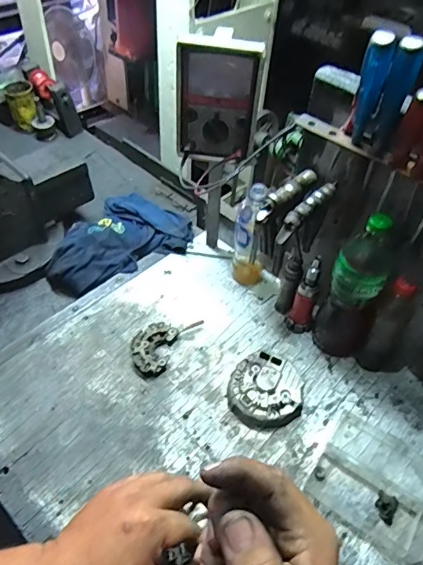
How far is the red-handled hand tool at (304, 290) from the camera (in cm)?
74.9
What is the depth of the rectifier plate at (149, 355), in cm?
75.6
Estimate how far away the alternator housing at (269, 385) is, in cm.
70.7
